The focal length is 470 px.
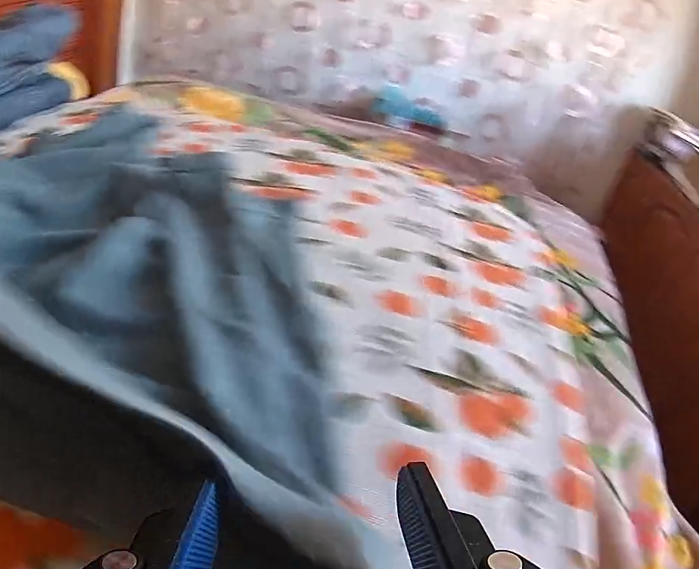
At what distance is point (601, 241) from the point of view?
2018 mm

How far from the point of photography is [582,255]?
4.055ft

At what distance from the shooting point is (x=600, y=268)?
3.971 feet

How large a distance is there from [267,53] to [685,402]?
2.160 meters

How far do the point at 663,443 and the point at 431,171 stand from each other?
42.84 inches

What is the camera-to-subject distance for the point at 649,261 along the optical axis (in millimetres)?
1604

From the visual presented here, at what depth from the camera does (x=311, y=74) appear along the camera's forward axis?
2.061m

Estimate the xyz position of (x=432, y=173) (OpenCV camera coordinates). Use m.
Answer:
(0.234, -0.316, 1.310)

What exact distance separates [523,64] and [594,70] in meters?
0.333

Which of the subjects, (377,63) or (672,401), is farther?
(377,63)

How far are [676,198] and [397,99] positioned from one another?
4.093 ft

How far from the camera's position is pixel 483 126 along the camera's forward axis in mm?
2041

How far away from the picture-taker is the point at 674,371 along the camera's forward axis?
127.2 cm

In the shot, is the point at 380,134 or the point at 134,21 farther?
the point at 134,21

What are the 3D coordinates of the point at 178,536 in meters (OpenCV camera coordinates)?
(-0.031, 0.046, 0.075)

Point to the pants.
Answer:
(133, 264)

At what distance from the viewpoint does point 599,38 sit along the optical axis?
1690 millimetres

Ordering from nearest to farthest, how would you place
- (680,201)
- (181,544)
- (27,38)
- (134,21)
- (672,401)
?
1. (181,544)
2. (27,38)
3. (672,401)
4. (680,201)
5. (134,21)
